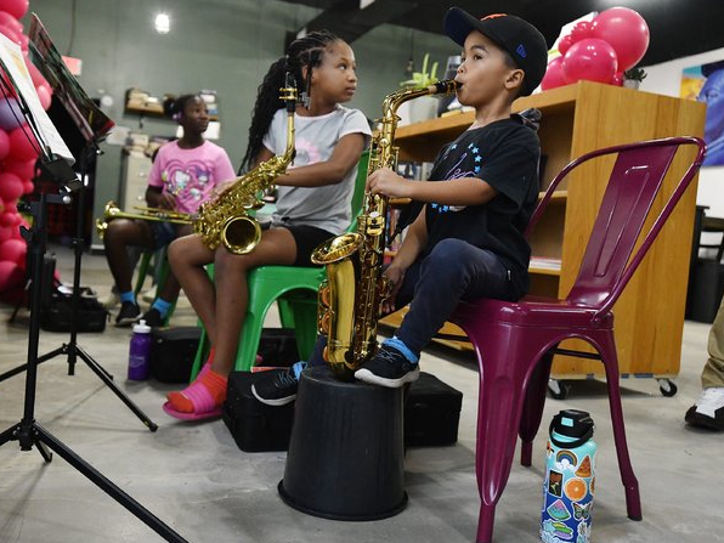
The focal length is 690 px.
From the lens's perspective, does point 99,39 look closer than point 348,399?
No

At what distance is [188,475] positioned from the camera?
5.53ft

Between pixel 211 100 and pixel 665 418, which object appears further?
pixel 211 100

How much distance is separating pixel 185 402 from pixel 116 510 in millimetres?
679

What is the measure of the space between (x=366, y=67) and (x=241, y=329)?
362 inches

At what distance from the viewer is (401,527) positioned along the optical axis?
1470 mm

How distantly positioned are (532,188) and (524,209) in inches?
2.6

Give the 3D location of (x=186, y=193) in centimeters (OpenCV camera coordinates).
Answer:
(-101, -45, 396)

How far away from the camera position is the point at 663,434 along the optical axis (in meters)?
2.42

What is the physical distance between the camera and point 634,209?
1.75 meters

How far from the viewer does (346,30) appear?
31.9ft

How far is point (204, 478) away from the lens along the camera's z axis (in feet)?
5.52

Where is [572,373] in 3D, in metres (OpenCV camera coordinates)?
(0.87, 0.42, 2.86)

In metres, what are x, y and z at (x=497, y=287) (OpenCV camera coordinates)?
(0.31, 0.04, 1.58)

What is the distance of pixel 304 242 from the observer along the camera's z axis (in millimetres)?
2275

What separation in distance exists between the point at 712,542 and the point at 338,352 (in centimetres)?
92

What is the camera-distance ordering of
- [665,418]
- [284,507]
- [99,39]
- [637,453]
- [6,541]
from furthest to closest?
[99,39] → [665,418] → [637,453] → [284,507] → [6,541]

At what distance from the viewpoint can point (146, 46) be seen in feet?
31.1

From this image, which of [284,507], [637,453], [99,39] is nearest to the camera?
[284,507]

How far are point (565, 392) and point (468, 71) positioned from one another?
5.06 ft

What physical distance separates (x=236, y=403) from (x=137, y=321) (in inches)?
81.7

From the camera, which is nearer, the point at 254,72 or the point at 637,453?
the point at 637,453

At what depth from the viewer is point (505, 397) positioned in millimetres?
1448
